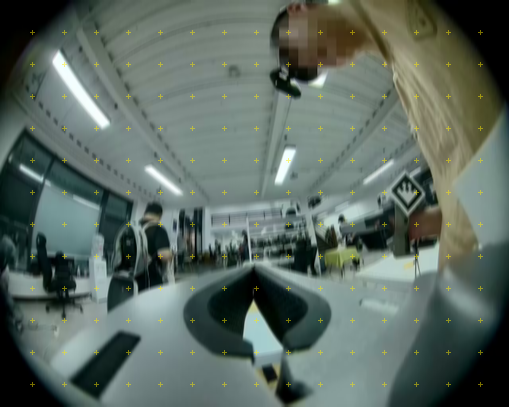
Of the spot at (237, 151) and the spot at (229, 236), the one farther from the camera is the spot at (229, 236).
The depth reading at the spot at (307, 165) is three hundred one centimetres.
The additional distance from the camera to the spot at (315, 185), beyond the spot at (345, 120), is two hundred fifty-six centimetres.
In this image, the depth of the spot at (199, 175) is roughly two hundred ninety-four centimetres.
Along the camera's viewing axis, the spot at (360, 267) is two hundred eighty-seven centimetres out.
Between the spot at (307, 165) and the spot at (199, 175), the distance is two hundred eighty-eight centimetres.
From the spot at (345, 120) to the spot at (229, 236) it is five hundred ninety-three centimetres.
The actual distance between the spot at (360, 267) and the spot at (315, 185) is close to three hundred twenty-three centimetres.
